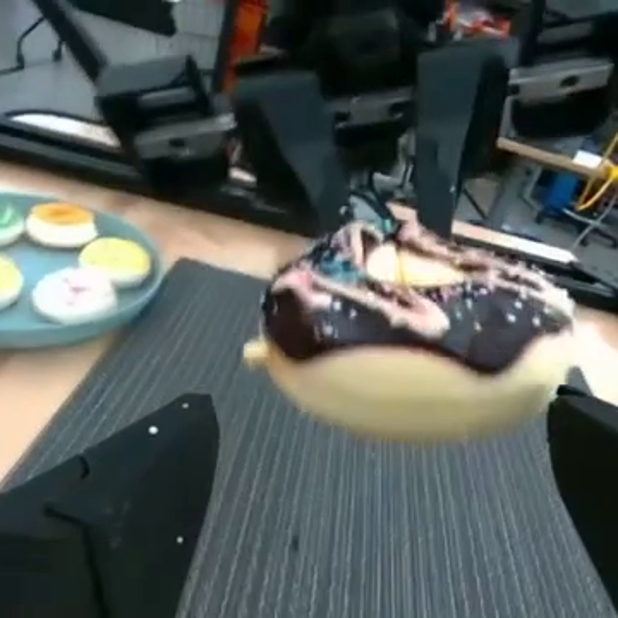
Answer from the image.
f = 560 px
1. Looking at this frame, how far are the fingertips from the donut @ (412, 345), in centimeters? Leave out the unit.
1.4
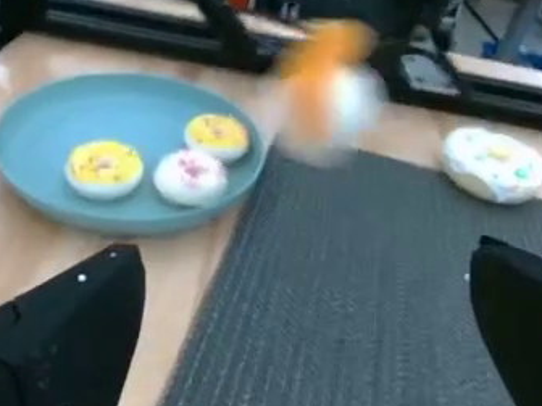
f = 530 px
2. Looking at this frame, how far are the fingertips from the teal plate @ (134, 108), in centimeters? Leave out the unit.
33.4
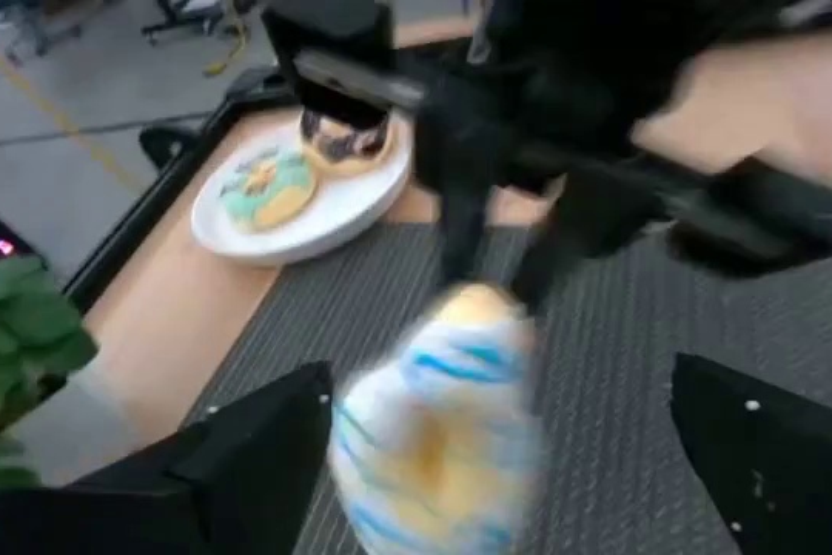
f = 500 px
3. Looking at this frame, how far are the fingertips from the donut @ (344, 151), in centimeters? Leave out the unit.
34.9
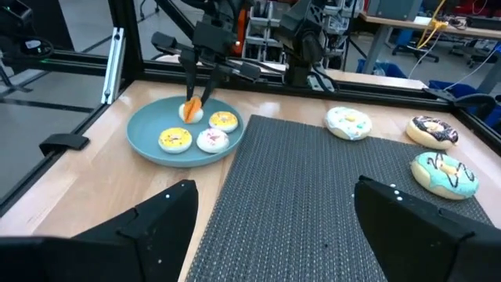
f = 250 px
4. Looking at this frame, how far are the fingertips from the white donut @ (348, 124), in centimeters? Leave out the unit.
37.0
